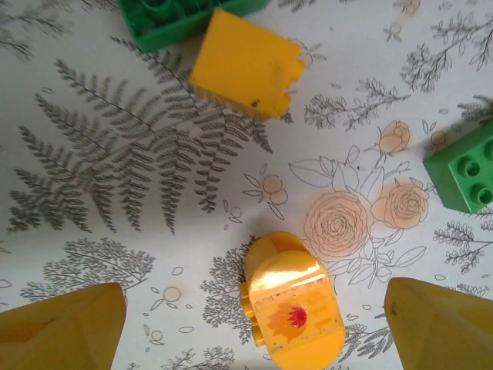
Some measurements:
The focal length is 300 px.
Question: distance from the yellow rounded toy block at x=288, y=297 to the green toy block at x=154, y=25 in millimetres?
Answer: 136 mm

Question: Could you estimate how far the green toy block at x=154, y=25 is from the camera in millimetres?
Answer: 133 mm

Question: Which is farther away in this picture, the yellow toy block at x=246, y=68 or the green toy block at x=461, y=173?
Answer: the green toy block

